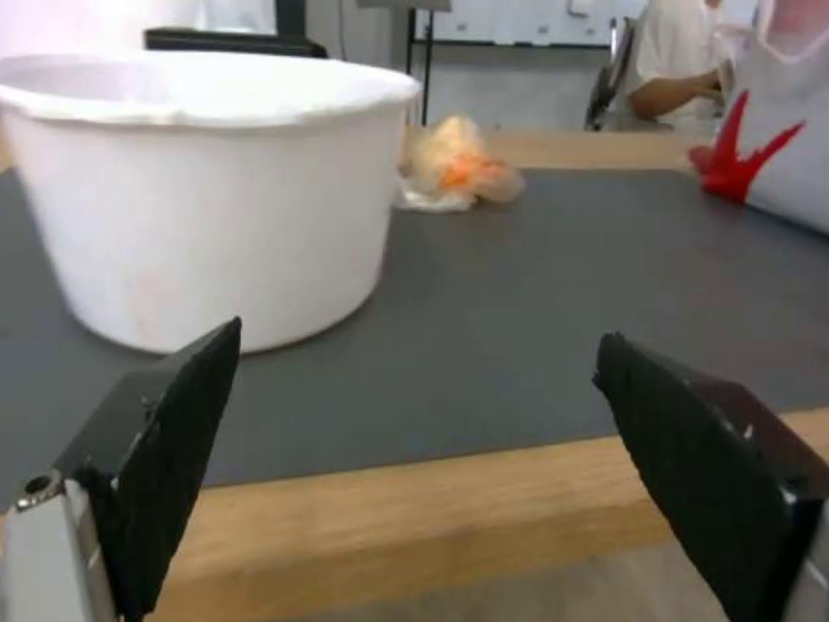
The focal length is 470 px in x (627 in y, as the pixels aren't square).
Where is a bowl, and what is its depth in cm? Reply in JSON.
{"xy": [199, 192], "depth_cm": 20.3}
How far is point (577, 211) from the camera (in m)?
0.47
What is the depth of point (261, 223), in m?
0.22
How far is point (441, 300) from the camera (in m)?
0.30
